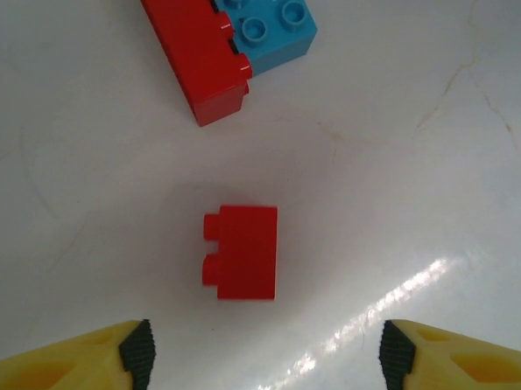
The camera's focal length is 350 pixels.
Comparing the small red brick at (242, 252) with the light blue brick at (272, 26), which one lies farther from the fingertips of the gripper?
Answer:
The light blue brick.
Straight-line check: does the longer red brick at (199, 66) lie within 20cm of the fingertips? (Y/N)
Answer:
Y.
